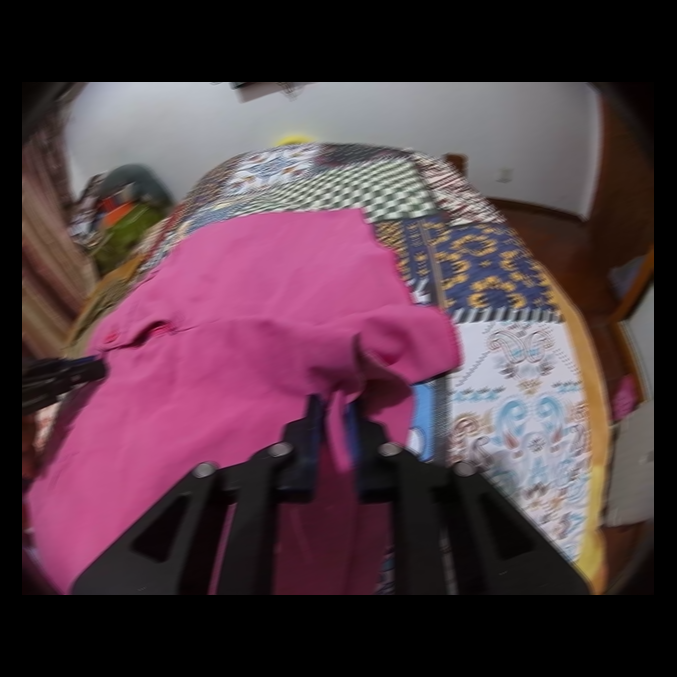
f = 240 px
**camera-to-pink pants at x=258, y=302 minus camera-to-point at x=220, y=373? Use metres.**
around 0.032 m

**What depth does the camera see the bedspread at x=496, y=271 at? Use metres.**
around 0.147 m

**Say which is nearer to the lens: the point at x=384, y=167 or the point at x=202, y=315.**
the point at x=202, y=315

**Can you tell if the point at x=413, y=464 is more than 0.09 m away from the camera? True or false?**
false

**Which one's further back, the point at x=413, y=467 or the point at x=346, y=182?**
the point at x=346, y=182

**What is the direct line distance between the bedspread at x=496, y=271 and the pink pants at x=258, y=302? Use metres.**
around 0.179 m

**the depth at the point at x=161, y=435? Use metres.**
around 0.115 m

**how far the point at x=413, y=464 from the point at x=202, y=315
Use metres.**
around 0.164 m

